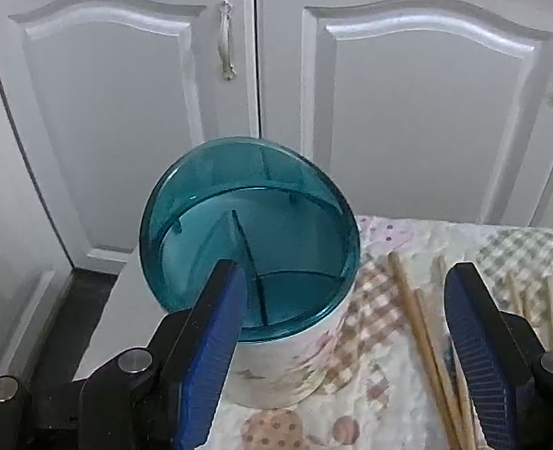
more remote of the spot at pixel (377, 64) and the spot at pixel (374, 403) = spot at pixel (377, 64)
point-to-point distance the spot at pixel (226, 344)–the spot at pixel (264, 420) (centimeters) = 21.9
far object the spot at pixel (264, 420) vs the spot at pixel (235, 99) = spot at pixel (235, 99)
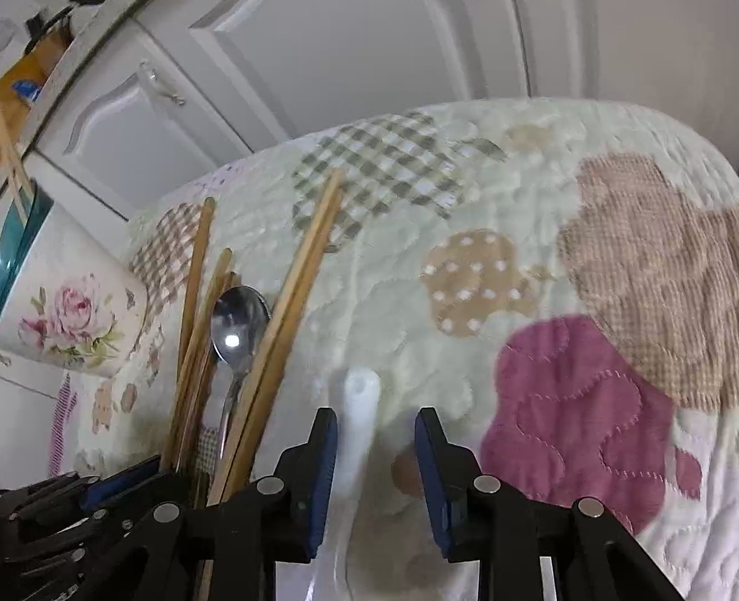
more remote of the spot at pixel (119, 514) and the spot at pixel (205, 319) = spot at pixel (205, 319)
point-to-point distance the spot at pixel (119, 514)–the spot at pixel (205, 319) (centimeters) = 11.8
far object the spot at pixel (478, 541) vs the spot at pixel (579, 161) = spot at pixel (579, 161)
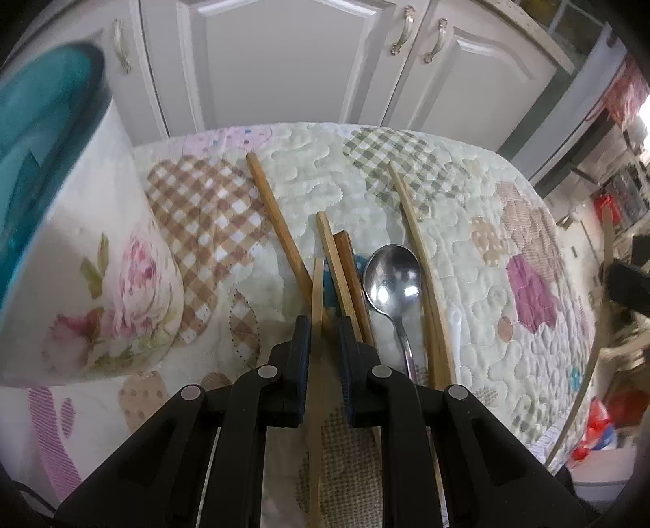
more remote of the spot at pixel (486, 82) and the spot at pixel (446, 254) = spot at pixel (486, 82)
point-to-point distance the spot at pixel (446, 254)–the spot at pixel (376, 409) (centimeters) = 13.8
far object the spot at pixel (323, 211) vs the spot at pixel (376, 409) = spot at pixel (323, 211)
